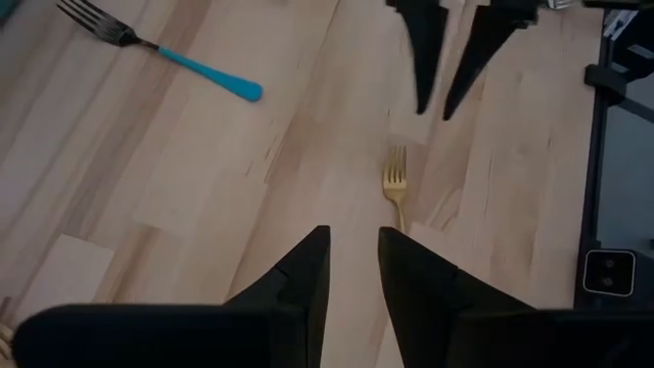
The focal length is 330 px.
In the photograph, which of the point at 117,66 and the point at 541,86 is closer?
the point at 117,66

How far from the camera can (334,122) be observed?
320mm

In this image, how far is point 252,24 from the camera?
12.65 inches

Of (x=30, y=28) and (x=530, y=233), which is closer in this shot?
(x=30, y=28)

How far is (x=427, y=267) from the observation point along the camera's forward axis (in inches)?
2.95

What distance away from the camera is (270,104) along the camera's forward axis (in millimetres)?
308

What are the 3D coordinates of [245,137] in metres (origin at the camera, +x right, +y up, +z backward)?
(-0.075, 0.045, -0.297)

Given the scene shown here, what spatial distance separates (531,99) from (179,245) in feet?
1.326

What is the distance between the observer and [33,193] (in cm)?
25.0

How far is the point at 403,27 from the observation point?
361mm

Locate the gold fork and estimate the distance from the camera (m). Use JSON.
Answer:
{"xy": [394, 186], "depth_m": 0.318}

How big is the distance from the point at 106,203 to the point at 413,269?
270 millimetres

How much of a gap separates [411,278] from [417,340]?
14 millimetres

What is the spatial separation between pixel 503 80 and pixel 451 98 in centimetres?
20.2

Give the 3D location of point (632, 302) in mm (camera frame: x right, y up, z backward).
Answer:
(277, -105, -299)

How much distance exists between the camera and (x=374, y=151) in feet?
1.060

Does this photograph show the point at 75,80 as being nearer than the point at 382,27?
Yes

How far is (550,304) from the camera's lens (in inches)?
13.17
